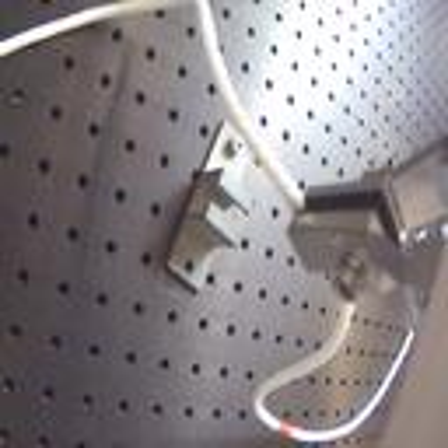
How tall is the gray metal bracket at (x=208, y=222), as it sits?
2.9 centimeters

